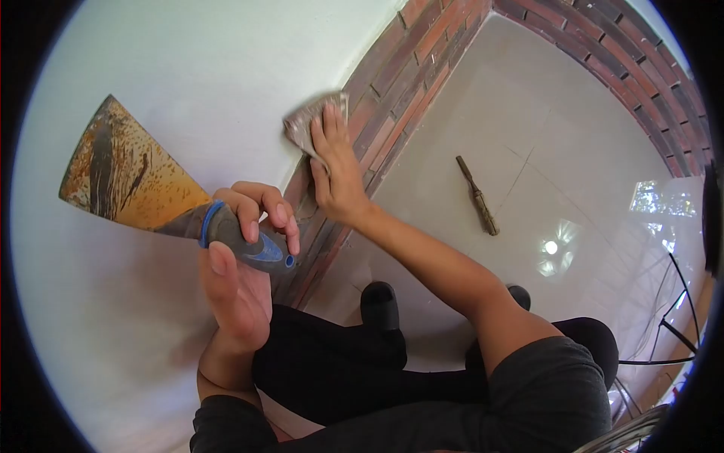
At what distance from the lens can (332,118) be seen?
0.916 ft

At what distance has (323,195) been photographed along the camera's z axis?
31.9cm

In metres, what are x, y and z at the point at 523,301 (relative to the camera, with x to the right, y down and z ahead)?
(0.428, 0.226, 0.496)

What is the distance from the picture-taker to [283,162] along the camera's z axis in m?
0.281

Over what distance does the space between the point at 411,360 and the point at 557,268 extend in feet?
4.476

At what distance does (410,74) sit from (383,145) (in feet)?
0.571

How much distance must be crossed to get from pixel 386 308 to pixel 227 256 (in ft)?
1.966

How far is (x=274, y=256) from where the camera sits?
0.171 metres

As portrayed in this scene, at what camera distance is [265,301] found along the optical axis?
0.643ft

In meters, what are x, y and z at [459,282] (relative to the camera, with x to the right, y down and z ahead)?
(0.136, 0.092, 0.309)

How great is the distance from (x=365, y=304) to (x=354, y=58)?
0.628 meters

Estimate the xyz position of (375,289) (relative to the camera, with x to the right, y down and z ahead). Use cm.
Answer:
(2.9, 20.5, 65.6)

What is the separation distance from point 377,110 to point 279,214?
314 millimetres

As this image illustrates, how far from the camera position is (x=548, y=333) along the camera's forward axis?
0.603ft

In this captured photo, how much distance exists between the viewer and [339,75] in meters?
0.260

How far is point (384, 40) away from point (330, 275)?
84.1cm

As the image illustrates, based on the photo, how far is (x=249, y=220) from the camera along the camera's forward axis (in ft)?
0.445

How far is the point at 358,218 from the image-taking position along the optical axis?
0.354 metres
